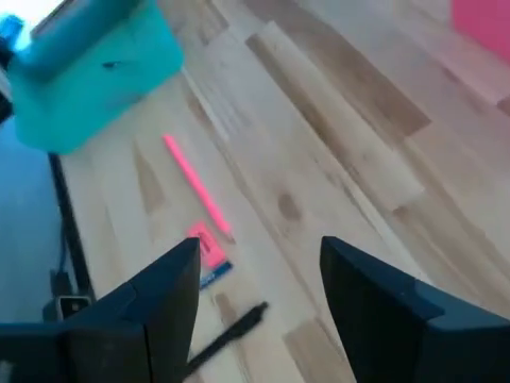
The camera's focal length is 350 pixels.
1. Do we move right or left to line up with the pink pencil?
Left.
2. how much to move the arm left or right and up or down so it lines up with the pink eraser seen at (215, 259)
No need to be exact.
Jog 27mm to the left and 133mm down.
3. Along the gripper's forward direction, how far do the fingertips have left to the pink pencil? No need to be exact.
Around 291mm forward.
4. Is the pink eraser seen at (215, 259) still farther away than 100mm along the line the tool tip is pointing?
Yep
